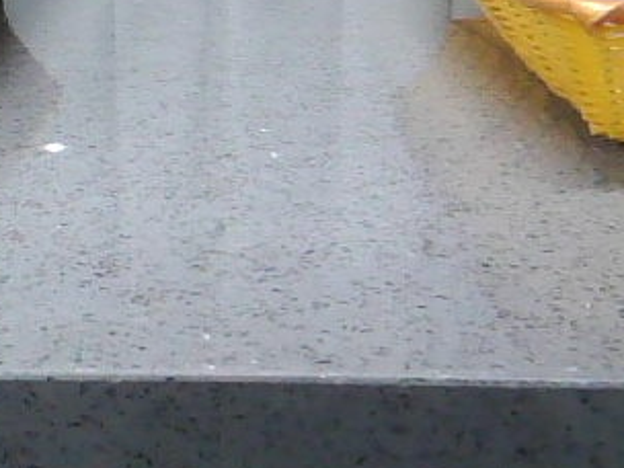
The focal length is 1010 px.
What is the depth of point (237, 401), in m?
0.253
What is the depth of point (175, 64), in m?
0.872
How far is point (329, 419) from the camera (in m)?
0.254
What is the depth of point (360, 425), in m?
0.254
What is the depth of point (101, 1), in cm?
85.6
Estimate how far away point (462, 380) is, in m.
0.252
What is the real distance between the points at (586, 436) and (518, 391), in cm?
2.2
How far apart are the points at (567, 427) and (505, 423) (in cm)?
1.6
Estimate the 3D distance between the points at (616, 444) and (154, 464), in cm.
11.7
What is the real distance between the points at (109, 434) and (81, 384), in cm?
1.6
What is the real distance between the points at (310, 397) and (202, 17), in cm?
65.4
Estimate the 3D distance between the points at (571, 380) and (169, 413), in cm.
10.1
